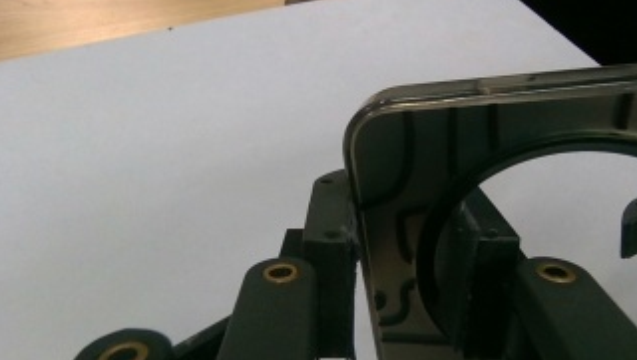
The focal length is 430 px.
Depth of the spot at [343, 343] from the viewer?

Close to 8.0cm.

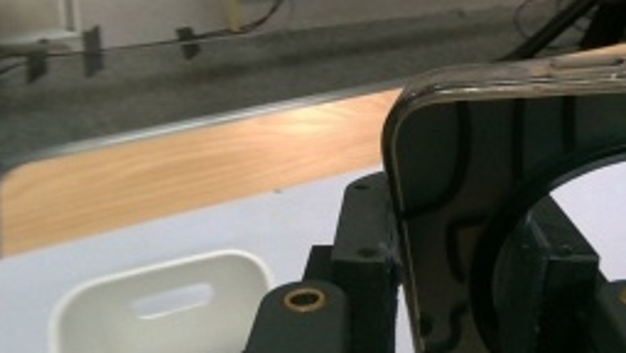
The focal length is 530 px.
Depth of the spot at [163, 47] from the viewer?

Close to 165.1cm.

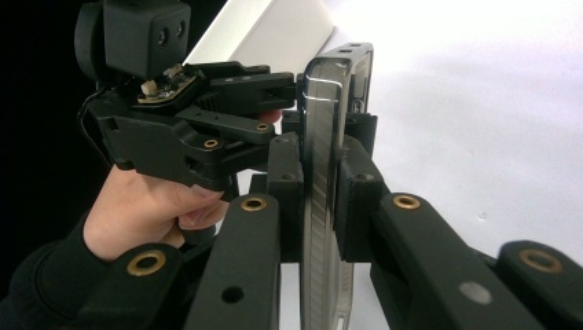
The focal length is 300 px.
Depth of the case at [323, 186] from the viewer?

Close to 9.2cm.

